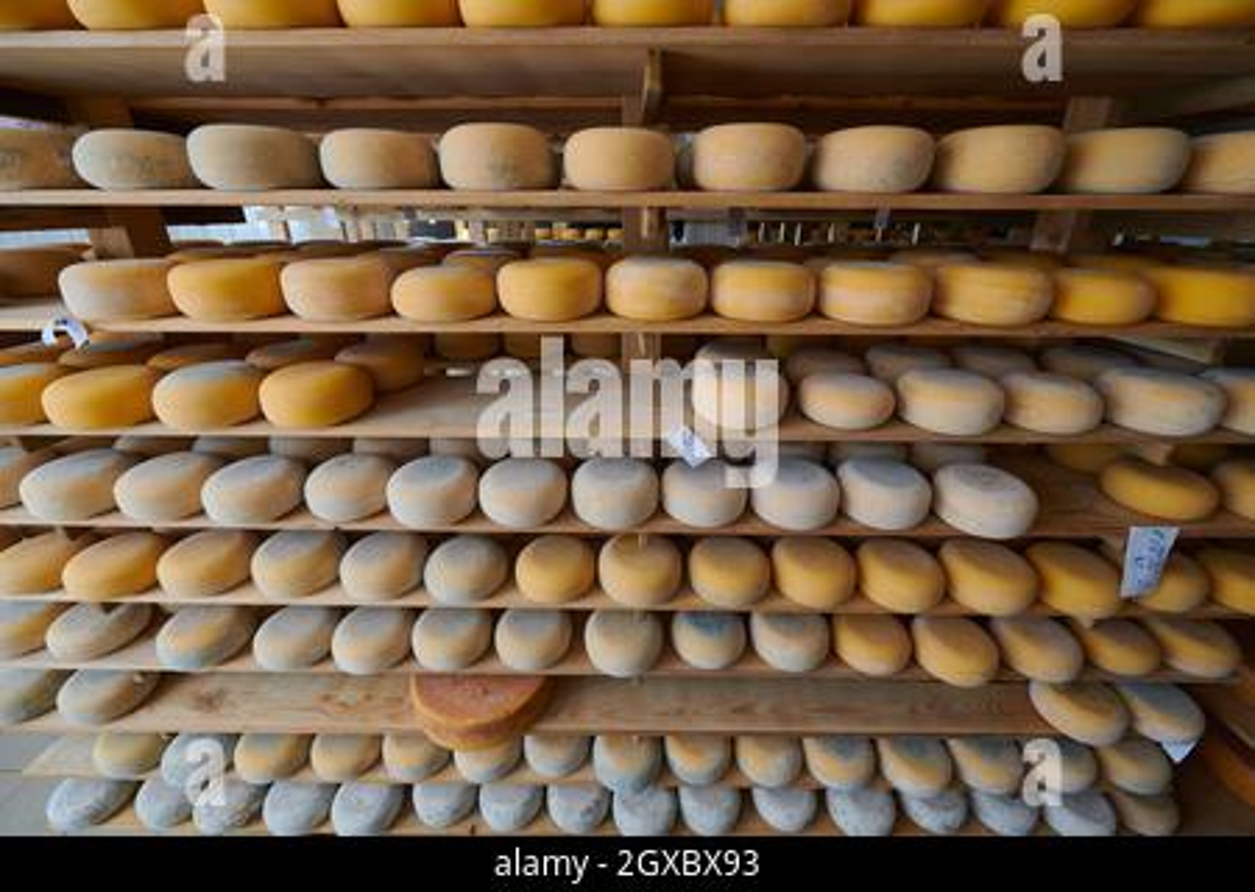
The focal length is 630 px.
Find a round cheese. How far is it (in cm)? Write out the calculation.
Position in the image: (252, 157)
Opposite edges: (188, 151), (319, 165)
Apparent size = sqrt((319 - 188)^2 + (165 - 151)^2) = 132 px
Physical size: about 25.0 cm
Distance = focal length * physical size / apparent size = 630 * 25.0 / 132 = 119.3 cm
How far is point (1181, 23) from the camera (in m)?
1.115
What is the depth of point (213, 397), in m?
1.316
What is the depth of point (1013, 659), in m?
1.509
